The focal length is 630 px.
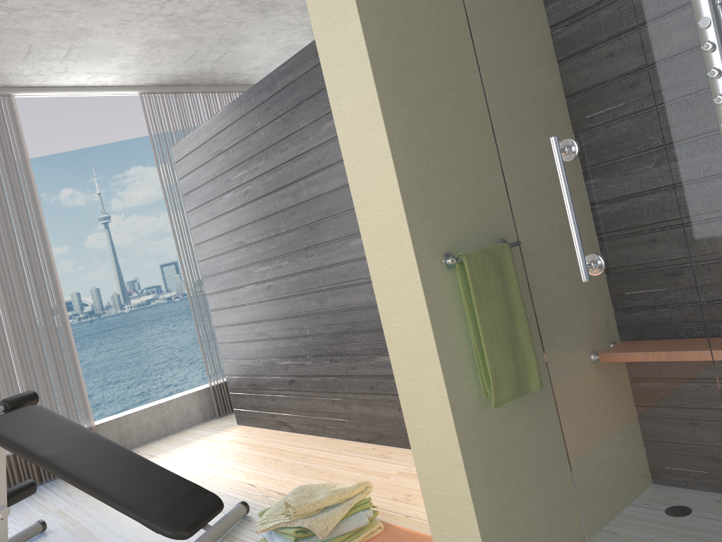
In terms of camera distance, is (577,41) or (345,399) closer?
(577,41)

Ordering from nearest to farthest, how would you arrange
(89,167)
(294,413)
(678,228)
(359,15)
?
1. (678,228)
2. (359,15)
3. (294,413)
4. (89,167)

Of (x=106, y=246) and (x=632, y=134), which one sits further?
(x=106, y=246)

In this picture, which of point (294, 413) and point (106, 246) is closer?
point (294, 413)

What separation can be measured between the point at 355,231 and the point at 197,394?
2.62 meters

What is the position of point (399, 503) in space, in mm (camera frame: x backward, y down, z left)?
(-2564, 953, -158)

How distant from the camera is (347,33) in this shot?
1674 millimetres

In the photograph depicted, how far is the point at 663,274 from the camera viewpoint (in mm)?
1180

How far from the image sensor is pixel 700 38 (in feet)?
3.46

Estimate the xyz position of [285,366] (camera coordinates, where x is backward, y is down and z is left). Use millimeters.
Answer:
(-4011, 613, 482)

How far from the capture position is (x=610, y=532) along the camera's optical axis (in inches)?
54.3

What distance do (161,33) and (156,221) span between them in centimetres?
3022

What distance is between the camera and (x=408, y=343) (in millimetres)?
1729

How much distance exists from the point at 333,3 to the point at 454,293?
2.80 ft

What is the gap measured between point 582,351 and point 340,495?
1.27 meters

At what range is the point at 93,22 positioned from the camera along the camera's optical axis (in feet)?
12.4

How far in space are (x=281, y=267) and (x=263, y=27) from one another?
6.02ft

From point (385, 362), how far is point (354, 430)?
1.87 ft

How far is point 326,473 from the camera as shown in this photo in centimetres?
315

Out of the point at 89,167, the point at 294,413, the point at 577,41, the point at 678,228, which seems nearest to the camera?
the point at 678,228

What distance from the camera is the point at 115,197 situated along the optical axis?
107ft

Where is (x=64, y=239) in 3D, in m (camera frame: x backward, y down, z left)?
(-32.13, -1.61, 15.23)

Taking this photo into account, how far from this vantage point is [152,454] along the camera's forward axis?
4.41 meters
